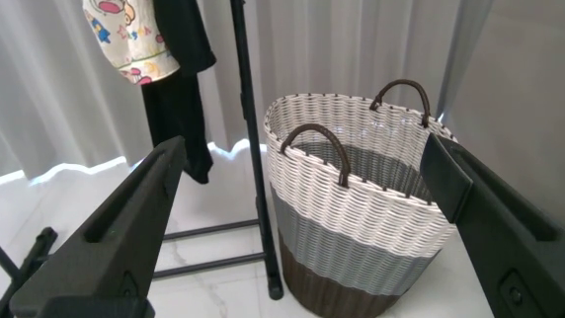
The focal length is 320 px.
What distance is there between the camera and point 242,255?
98.3 cm

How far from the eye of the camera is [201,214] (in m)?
1.112

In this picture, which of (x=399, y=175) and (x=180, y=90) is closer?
(x=180, y=90)

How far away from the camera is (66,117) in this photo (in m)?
1.305

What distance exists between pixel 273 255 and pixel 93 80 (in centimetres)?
98.1

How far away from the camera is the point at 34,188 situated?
1252 mm

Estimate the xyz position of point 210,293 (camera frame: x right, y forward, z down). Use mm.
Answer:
(-194, 870, 365)

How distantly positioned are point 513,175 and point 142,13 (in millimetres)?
1268

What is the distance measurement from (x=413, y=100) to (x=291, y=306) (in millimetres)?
1172

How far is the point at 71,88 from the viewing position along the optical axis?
4.101ft

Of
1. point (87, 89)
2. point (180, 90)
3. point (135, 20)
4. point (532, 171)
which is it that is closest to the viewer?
point (135, 20)

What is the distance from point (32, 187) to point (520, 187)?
72.23 inches

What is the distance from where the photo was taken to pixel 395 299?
28.29 inches

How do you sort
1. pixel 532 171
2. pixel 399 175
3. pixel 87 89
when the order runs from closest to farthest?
pixel 399 175 < pixel 532 171 < pixel 87 89

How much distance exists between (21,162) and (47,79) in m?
0.391

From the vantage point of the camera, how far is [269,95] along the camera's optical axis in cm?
137.5

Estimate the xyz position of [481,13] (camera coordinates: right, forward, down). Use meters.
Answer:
(0.837, 1.328, -0.613)

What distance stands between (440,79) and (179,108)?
4.407 ft

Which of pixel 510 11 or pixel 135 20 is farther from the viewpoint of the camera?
pixel 510 11

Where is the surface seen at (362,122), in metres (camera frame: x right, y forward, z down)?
(0.213, 0.863, -0.097)

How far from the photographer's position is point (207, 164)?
80.3cm

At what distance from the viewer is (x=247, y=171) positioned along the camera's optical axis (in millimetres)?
1318

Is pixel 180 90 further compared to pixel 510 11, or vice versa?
pixel 510 11
